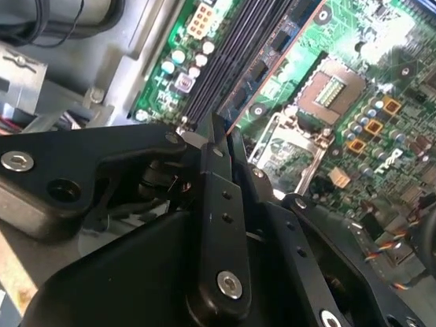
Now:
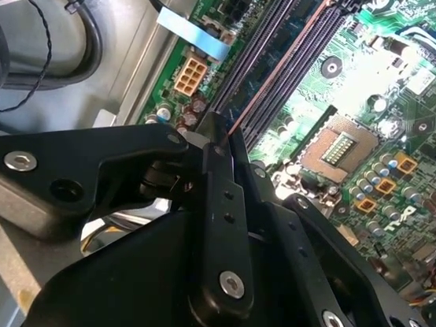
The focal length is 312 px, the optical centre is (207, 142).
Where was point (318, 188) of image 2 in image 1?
[313, 130]
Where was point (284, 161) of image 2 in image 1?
[283, 104]
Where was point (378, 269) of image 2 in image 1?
[369, 209]
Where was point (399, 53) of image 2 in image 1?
[381, 1]
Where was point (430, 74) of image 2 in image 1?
[411, 21]
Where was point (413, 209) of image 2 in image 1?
[400, 152]
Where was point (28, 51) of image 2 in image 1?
[63, 4]
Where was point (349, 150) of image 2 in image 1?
[340, 93]
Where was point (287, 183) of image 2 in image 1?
[285, 124]
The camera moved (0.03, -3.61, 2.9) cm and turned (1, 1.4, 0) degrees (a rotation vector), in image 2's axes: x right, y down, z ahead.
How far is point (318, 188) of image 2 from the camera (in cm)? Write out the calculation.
Match in image 1: (313, 130)
Lens distortion: small
Without the rotation = (313, 130) rotated by (-1, -1.4, 0) degrees = (305, 136)
Disparity in y = 136 - 188 = -52 px
Pixels from centre = 136 - 142 = -6 px
Depth = (focal length * move down - pixels from centre * move ahead) / disparity = (312 * (-3.61) - (-6) * 2.9) / (-52) = (-1126.32 - (-17.4)) / (-52) = -1108.92 / (-52) = 21.3 cm
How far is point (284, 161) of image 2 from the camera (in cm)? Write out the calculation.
Match in image 1: (283, 104)
Lens distortion: small
Without the rotation = (283, 104) rotated by (-1, -1.4, 0) degrees = (275, 110)
Disparity in y = 110 - 161 = -51 px
Pixels from centre = 110 - 142 = -32 px
Depth = (focal length * move down - pixels from centre * move ahead) / disparity = (312 * (-3.61) - (-32) * 2.9) / (-51) = (-1126.32 - (-92.8)) / (-51) = -1033.52 / (-51) = 20.3 cm
